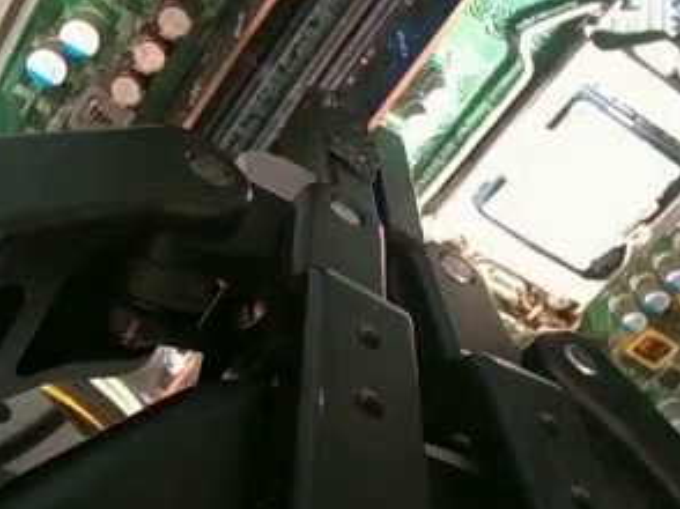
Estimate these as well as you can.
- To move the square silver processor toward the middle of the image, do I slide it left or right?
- left
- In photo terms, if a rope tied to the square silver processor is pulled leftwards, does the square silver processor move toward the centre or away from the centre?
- toward the centre
